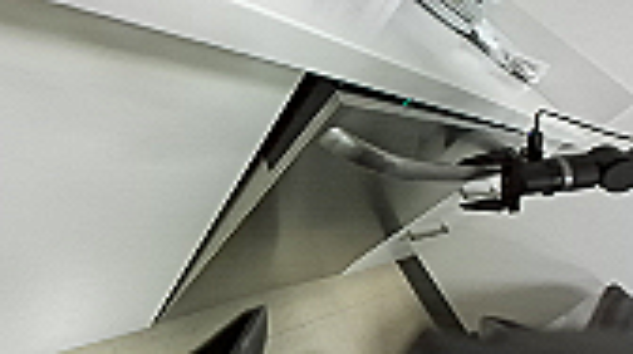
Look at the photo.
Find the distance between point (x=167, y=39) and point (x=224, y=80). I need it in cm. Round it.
Best guess: 7 cm.
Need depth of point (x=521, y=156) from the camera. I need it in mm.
The depth is 622 mm.
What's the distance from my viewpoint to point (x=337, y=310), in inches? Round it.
That's 49 in.
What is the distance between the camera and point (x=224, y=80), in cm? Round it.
It's roughly 32 cm from the lens.
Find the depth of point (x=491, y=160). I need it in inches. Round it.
About 24 in.
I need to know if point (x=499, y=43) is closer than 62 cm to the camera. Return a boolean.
false
